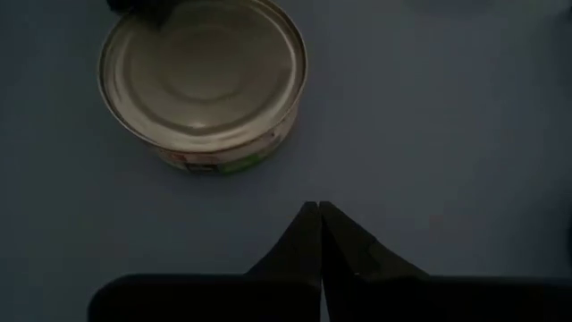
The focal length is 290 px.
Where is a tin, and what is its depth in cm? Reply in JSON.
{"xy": [204, 85], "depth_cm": 11.9}
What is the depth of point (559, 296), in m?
0.035
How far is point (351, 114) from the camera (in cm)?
15.5
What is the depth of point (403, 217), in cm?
13.8
